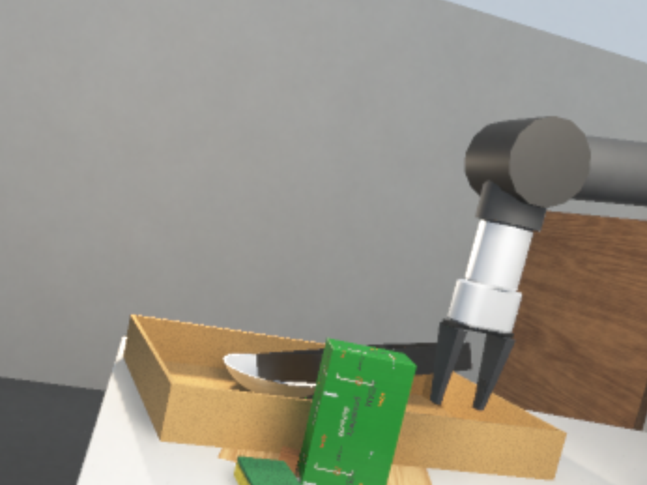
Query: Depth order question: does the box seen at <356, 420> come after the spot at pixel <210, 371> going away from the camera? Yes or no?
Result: no
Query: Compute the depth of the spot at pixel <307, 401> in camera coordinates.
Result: around 96.6 cm
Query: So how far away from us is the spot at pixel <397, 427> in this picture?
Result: around 87.4 cm
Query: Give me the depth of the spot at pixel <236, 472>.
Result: around 83.3 cm
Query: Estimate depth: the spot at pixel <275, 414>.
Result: around 95.2 cm
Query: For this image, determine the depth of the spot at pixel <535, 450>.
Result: around 111.0 cm
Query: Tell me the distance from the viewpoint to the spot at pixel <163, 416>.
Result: around 90.5 cm
